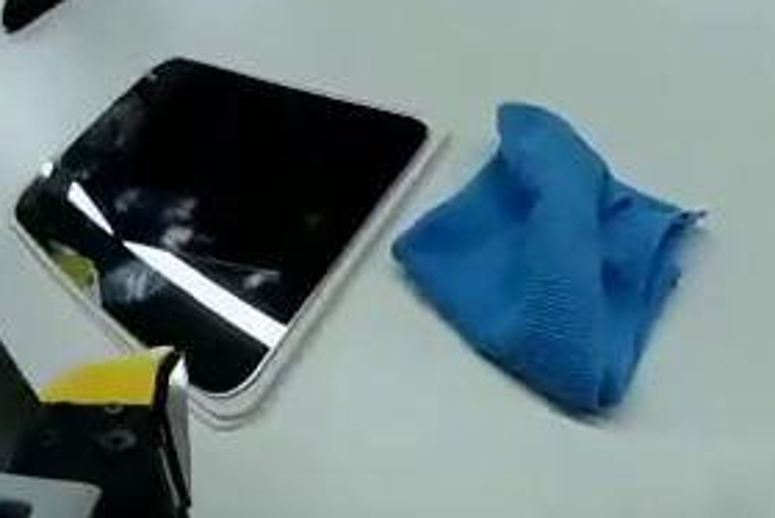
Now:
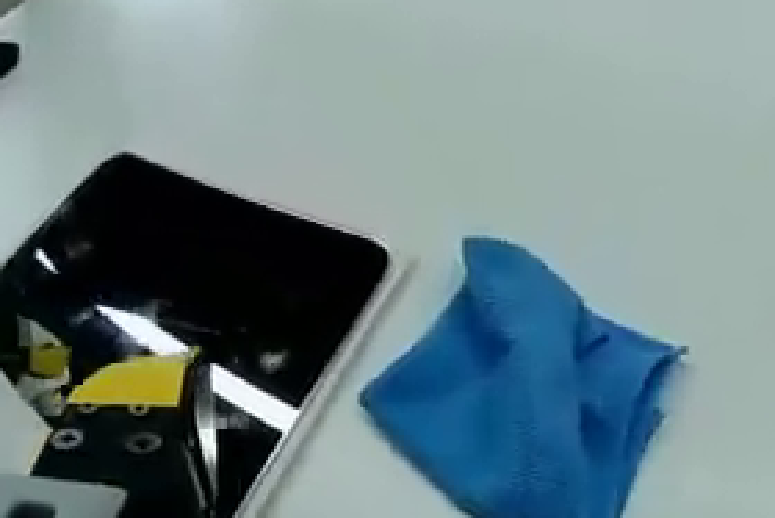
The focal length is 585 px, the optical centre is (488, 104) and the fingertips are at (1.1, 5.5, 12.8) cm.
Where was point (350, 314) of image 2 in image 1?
[385, 181]
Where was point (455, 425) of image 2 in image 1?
[480, 275]
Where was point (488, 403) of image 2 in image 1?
[514, 254]
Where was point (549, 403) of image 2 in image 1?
[572, 257]
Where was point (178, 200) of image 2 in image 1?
[224, 96]
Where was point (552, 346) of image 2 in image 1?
[576, 206]
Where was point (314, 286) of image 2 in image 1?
[353, 160]
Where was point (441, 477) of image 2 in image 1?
[464, 324]
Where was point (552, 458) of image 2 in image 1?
[572, 309]
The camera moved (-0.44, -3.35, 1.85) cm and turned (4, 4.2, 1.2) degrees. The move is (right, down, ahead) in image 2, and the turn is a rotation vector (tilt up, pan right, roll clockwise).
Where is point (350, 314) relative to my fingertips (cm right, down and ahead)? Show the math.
Same point in image 1: (385, 181)
Lens distortion: too large to triangulate
Depth by eye ≈ 22.0 cm
Right of the camera ≈ -5.6 cm
Down from the camera ≈ 8.5 cm
From the fingertips = (right, down, depth) − fingertips = (-5.6, 8.5, 22.0) − (1.1, 5.5, 12.8) = (-6.7, 3.0, 9.2) cm
Between the fingers? no
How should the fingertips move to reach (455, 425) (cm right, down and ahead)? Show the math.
Same point in image 1: (480, 275)
Lens distortion: too large to triangulate
Depth by eye ≈ 17.2 cm
Right of the camera ≈ -1.1 cm
Down from the camera ≈ 10.6 cm
From the fingertips = (right, down, depth) − fingertips = (-1.1, 10.6, 17.2) − (1.1, 5.5, 12.8) = (-2.2, 5.1, 4.4) cm
Between the fingers? no
